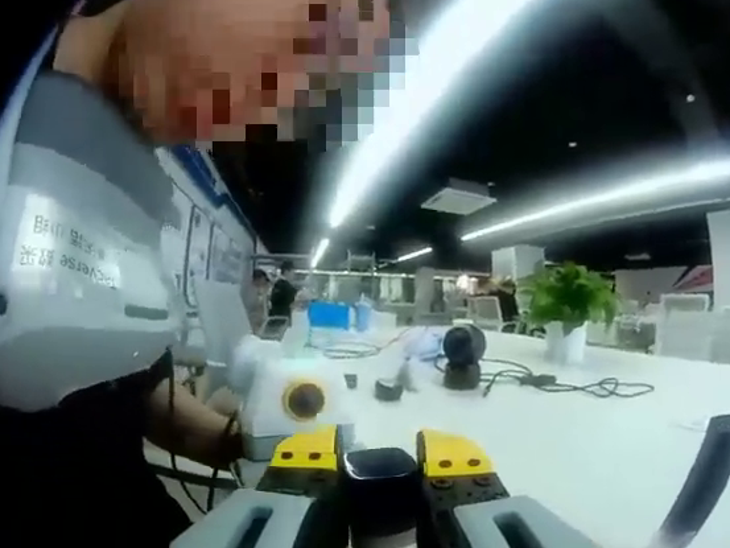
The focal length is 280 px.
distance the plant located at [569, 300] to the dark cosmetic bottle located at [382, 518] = 0.817 metres
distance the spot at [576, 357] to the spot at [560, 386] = 0.292 metres
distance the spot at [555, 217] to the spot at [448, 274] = 2.283 metres
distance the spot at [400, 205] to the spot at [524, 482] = 4.625 metres
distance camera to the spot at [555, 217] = 3.684 metres
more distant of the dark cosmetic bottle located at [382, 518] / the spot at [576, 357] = the spot at [576, 357]
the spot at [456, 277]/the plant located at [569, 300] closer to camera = the plant located at [569, 300]
